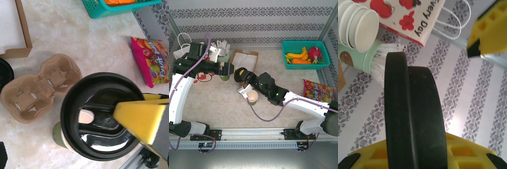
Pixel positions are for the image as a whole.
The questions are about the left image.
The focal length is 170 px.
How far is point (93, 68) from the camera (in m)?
0.557
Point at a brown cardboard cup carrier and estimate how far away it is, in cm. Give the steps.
Pixel: (41, 86)
Edges: (9, 112), (74, 62)
Size in the image = sqrt((74 - 9)^2 + (112 - 62)^2) = 82 px
True size ≈ 21.2 cm
Distance = focal length * true size / size in the image = 170 * 21.2 / 82 = 44.0 cm
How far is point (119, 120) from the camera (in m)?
0.147
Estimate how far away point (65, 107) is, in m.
0.159
